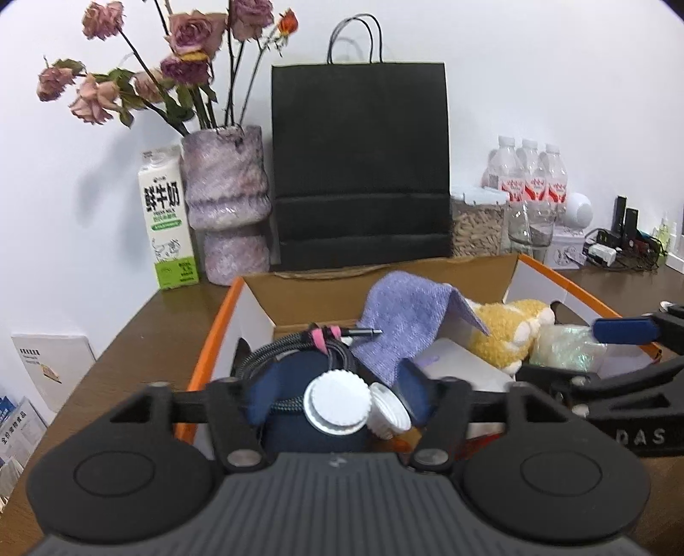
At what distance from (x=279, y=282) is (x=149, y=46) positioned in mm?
549

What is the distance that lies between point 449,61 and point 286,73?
30.9cm

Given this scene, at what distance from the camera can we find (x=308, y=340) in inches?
10.08

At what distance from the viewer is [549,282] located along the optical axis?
292 millimetres

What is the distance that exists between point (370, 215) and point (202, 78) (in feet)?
0.99

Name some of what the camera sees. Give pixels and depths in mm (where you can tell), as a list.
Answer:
- milk carton (167,218): 448 mm
- orange-rimmed cardboard box (214,338): 210 mm
- black paper bag (359,171): 430 mm
- braided black cable (295,347)
- dark blue bottle (316,436): 175 mm
- yellow plush toy (509,329): 231 mm

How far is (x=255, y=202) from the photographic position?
44.5cm

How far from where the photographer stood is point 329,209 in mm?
447

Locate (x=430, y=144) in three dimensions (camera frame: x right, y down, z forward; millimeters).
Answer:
(130, -201, 410)

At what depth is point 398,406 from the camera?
0.20m

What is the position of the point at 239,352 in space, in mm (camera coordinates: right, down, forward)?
(-78, 52, 239)

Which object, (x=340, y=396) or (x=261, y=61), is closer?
(x=340, y=396)

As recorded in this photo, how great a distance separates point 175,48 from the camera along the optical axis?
0.25 metres

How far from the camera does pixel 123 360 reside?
30.3cm

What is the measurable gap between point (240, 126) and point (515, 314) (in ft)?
1.33

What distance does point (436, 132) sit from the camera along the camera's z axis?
1.315 ft

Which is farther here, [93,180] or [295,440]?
[93,180]

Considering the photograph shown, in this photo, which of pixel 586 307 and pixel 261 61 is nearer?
pixel 586 307
